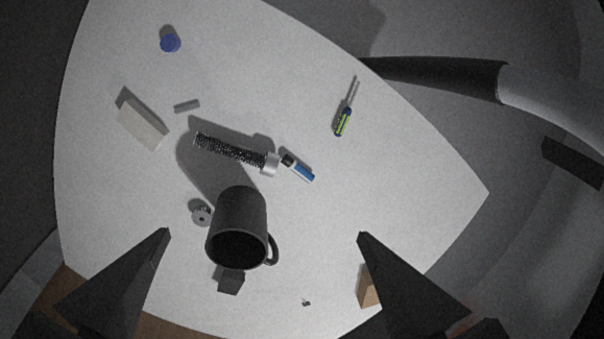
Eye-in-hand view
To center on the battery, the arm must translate right.
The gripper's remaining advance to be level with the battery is 17.9 cm.
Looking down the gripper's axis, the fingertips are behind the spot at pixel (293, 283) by 19.4 cm.
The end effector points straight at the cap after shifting 11.1 cm left and 11.2 cm up.
